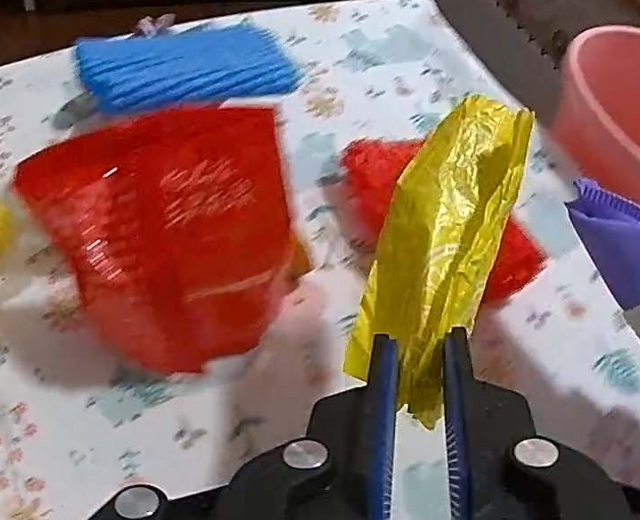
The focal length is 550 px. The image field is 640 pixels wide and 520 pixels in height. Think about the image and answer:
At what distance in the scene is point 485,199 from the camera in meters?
0.144

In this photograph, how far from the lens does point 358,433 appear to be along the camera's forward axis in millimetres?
91

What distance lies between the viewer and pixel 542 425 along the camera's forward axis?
18.7 centimetres

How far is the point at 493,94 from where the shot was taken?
12.19 inches

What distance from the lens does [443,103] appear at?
1.000 feet

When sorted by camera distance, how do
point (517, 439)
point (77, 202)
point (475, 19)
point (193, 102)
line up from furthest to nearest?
point (475, 19), point (193, 102), point (77, 202), point (517, 439)

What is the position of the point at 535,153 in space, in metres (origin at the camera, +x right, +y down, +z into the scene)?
(0.117, -0.057, 0.279)

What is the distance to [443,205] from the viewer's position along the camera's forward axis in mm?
139

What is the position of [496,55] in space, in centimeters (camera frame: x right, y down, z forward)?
(30.5, -36.1, 88.7)

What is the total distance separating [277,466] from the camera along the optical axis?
8.2 cm

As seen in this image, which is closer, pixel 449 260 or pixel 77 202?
pixel 449 260

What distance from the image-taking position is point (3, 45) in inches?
44.46

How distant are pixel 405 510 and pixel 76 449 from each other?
11.3 centimetres

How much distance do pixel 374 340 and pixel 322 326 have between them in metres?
0.089

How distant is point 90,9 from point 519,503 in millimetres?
1474

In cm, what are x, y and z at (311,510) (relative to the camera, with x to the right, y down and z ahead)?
(-0.3, 3.8, 7.7)

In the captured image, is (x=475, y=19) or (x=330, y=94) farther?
(x=475, y=19)

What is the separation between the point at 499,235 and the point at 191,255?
88 mm

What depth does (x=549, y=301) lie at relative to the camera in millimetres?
224

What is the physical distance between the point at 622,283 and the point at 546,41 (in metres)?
0.722

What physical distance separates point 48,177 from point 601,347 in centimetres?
22.3

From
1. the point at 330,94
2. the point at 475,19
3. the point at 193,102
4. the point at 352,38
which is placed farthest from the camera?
the point at 475,19

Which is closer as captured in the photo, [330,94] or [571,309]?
[571,309]
